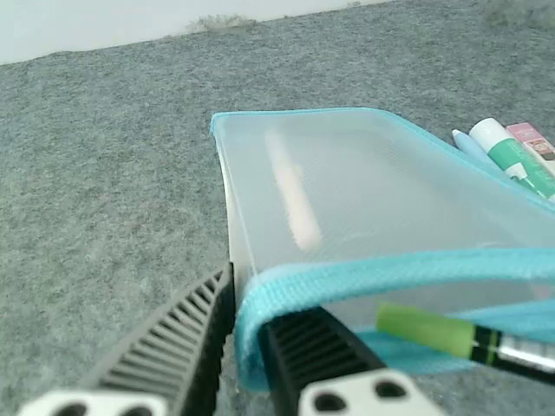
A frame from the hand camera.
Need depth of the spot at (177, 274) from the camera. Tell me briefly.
Roughly 21.5 cm from the viewpoint.
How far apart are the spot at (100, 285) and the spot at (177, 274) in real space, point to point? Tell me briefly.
About 4.1 cm.
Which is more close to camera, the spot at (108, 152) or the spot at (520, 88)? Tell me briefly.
The spot at (108, 152), by the look of it.
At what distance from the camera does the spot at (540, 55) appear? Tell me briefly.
Around 35.6 cm.
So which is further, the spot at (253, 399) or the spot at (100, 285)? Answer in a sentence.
The spot at (100, 285) is the farther one.
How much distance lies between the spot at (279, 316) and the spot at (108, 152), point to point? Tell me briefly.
About 22.3 cm apart.
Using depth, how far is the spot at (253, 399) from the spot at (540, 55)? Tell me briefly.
Around 38.4 cm, point to point.
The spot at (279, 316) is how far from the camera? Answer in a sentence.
I'd say 10.1 cm.
